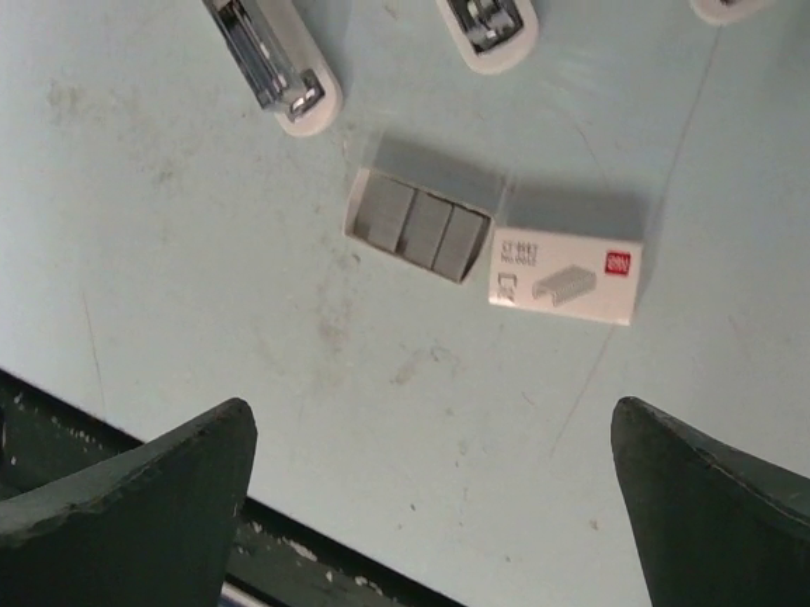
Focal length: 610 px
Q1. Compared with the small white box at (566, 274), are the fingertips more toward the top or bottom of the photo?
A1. bottom

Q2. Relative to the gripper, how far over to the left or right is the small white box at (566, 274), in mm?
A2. 50 mm right

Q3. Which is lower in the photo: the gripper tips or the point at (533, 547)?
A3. the point at (533, 547)

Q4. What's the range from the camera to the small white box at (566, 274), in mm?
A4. 222 mm

